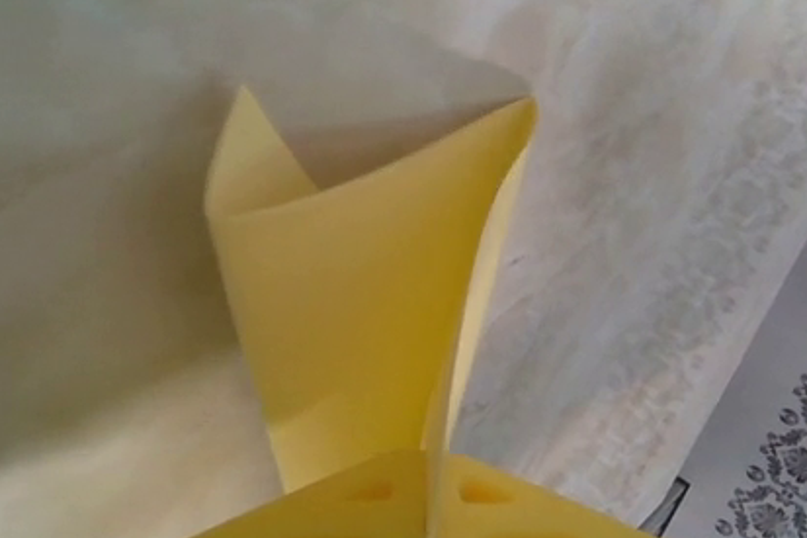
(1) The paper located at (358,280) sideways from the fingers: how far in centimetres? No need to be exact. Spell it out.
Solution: one centimetre to the left
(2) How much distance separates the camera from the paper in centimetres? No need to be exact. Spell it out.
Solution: eleven centimetres
